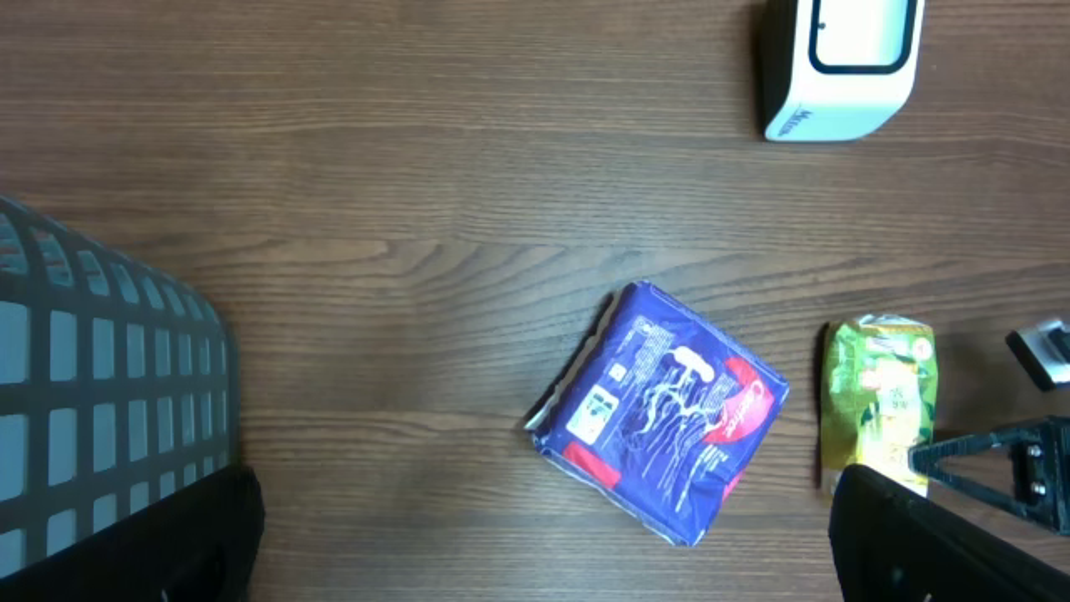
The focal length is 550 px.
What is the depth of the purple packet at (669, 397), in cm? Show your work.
Real size ≈ 12.5 cm
Endpoints: (605, 494), (716, 328)
Apparent size = √((716 - 605)² + (494 - 328)²) = 200 px
Distance from the camera = focal length × real size / apparent size = 550 × 12.5 / 200 = 34.4 cm
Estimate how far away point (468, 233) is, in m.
0.41
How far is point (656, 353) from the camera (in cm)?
34.5
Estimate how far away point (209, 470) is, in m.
0.31
